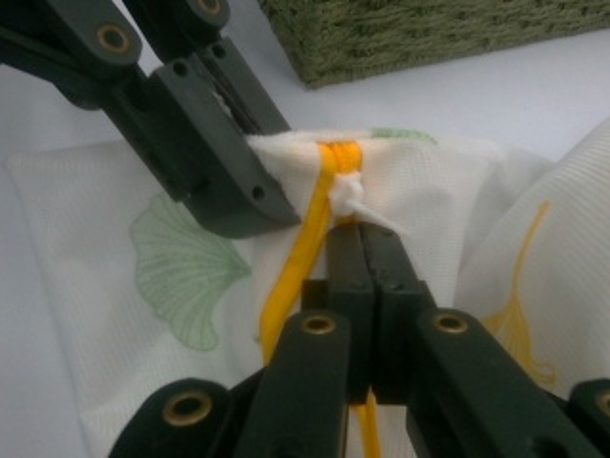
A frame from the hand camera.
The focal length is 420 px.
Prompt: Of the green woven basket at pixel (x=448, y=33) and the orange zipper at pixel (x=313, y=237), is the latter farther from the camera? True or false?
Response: false

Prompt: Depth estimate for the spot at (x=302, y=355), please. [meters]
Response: Roughly 0.061 m.

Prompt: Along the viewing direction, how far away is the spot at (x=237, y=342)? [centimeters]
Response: 14.6 cm from the camera.

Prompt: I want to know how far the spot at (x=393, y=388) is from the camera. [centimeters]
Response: That's 7.6 cm.

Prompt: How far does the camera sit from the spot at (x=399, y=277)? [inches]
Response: Roughly 3.1 in from the viewpoint.

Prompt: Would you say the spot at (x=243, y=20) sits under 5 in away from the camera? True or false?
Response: false

